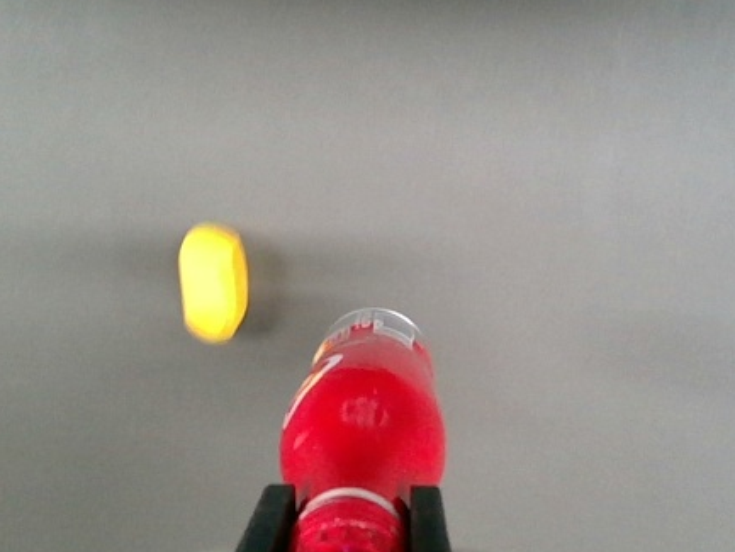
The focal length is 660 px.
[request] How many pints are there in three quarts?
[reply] There are six pints in three quarts.
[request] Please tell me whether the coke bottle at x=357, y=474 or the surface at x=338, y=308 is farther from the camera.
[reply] the surface at x=338, y=308
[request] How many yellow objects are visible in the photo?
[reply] There is one yellow object visible.
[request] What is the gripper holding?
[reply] A red bottle
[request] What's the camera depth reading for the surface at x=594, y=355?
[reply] 19.7 inches
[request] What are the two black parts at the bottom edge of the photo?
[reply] The fingers of a gripper
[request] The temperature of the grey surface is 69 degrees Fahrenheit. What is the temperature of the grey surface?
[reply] The temperature of the grey surface is 69 degrees Fahrenheit.
